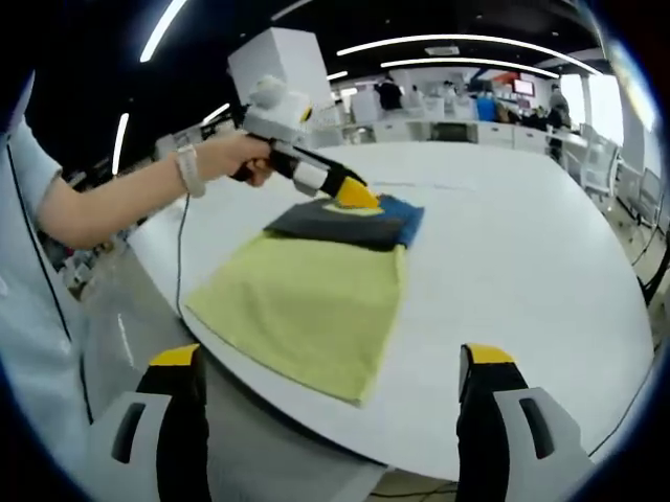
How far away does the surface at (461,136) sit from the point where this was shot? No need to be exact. The surface at (461,136) sits about 252 centimeters away.
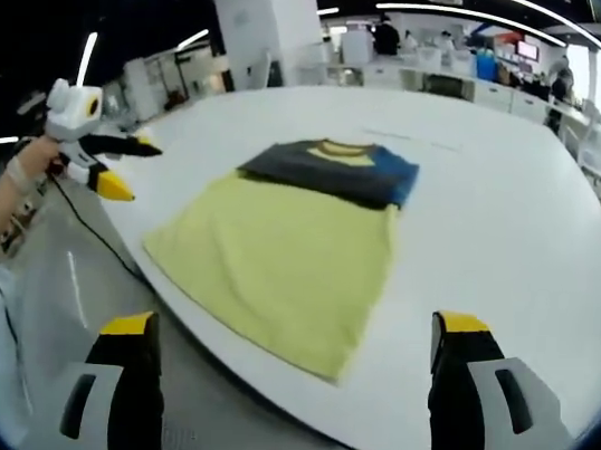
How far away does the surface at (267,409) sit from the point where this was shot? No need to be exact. The surface at (267,409) sits about 17 centimeters away.
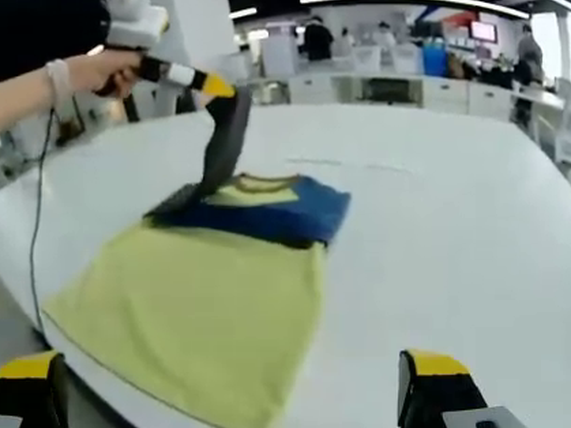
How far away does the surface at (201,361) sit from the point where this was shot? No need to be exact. The surface at (201,361) sits about 24 centimeters away.
